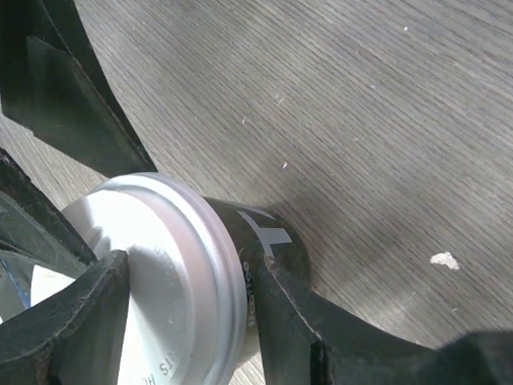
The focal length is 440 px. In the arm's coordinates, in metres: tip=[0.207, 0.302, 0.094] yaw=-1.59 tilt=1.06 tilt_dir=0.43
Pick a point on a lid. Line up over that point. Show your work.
Lid: at (144, 216)
Spot straight below the gripper: (191, 264)
Offset right in the image ≈ -0.004 m
Offset up in the image ≈ 0.017 m
Image right, in the arm's axes = (cos(yaw), sin(yaw)) = (cos(-1.59), sin(-1.59)) = (-0.019, -1.000)
Image up, in the arm's axes = (-sin(yaw), cos(yaw)) = (1.000, -0.019)
Move = offset right × image right + offset up × image up = -0.004 × (-0.019, -1.000) + 0.017 × (1.000, -0.019) = (0.017, 0.004) m
Goal = tip + move = (0.207, 0.302) + (0.017, 0.004) = (0.224, 0.306) m
Length of the move = √(0.017² + 0.004²) = 0.017 m
Lined up to begin with (within 0.02 m)? 0.017 < 0.02, so yes
